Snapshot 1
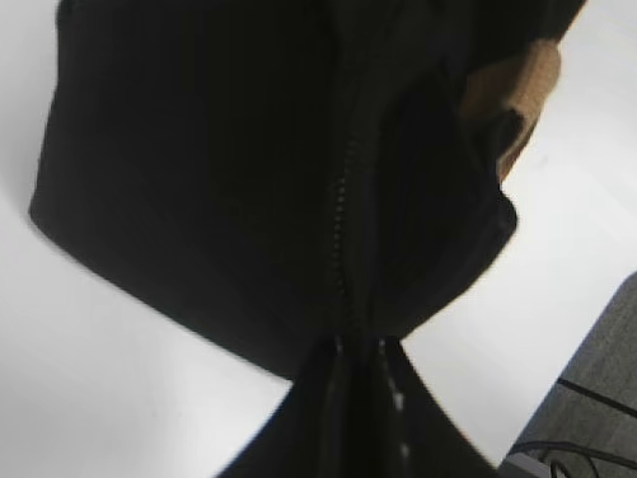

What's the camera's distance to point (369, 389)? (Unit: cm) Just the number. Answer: 10.0
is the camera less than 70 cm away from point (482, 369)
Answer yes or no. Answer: Yes.
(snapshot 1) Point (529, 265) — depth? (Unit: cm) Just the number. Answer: 33.8
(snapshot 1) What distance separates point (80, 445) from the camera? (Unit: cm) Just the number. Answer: 26.2
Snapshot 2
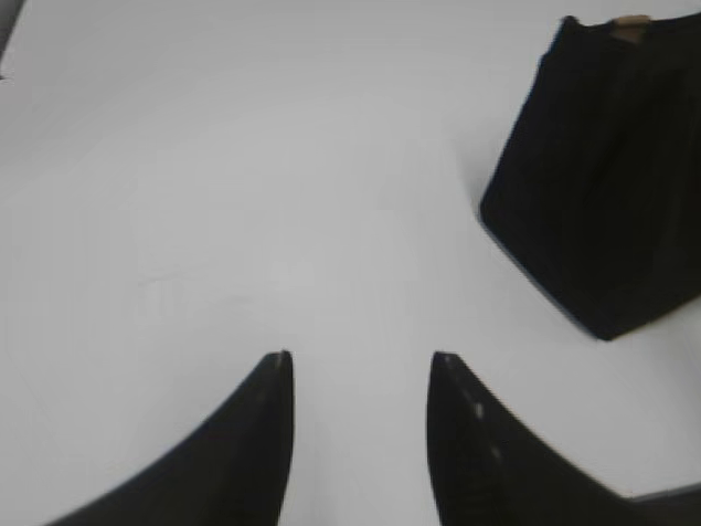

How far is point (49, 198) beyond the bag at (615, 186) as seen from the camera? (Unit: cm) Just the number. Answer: 15.5
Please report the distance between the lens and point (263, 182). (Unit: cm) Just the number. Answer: 52.2
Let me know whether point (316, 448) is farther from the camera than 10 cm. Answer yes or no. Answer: Yes.
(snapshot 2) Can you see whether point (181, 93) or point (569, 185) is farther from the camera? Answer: point (181, 93)
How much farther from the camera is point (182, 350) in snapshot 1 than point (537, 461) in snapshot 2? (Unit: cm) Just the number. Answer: 20.3
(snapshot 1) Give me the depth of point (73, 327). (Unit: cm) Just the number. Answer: 27.1
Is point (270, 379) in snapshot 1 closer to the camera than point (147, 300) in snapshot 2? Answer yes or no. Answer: Yes.
